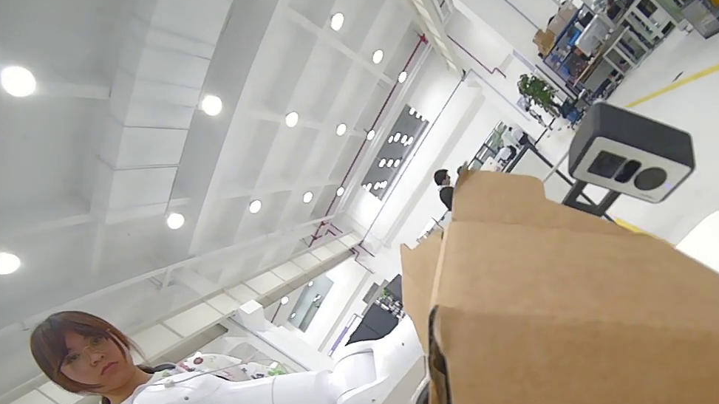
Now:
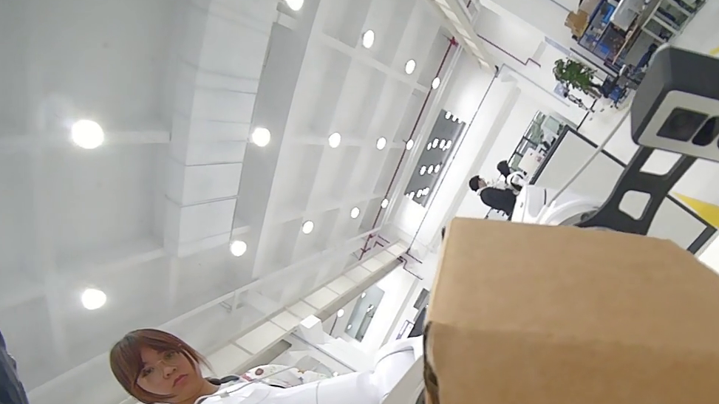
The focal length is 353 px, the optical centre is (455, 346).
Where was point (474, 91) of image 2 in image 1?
[439, 92]
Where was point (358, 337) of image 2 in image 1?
[302, 327]
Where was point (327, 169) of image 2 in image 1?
[281, 148]
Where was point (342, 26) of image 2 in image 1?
[310, 4]
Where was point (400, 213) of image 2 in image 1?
[356, 203]
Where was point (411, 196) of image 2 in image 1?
[369, 187]
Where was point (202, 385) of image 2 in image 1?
[134, 374]
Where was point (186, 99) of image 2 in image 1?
[132, 56]
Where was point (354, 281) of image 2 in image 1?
[302, 268]
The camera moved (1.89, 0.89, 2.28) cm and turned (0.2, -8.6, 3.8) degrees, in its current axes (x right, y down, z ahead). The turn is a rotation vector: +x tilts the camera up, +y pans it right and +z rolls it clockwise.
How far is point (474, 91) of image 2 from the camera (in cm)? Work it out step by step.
Match in image 1: (439, 92)
Lens distortion: small
Corrected for the turn = (439, 92) rotated by (-0.2, 8.6, -3.8) degrees = (475, 93)
Shift in y = 93 - 91 = 2 px, too small to triangulate
Estimated depth ≈ 585.1 cm
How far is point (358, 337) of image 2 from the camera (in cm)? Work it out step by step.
Match in image 1: (302, 327)
Lens distortion: small
Corrected for the turn = (302, 327) rotated by (-0.2, 8.6, -3.8) degrees = (361, 337)
Shift in x = 361 - 358 = 3 px, too small to triangulate
Estimated depth ≈ 636.4 cm
